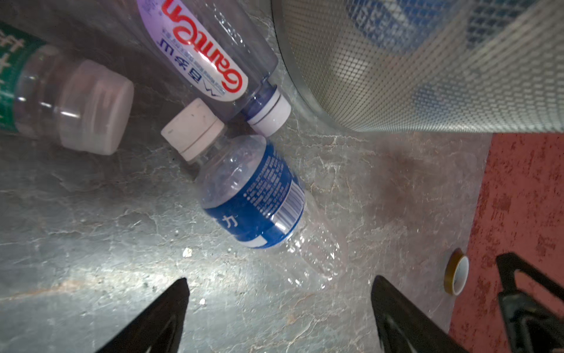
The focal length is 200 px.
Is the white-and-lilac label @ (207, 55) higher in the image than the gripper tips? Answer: Yes.
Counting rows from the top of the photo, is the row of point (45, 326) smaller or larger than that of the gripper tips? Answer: The row number is larger for point (45, 326).
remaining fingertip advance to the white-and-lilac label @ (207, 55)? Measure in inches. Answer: The white-and-lilac label @ (207, 55): 2.3 in.
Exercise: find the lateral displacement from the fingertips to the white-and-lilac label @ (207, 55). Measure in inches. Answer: That's 1.4 in to the left.
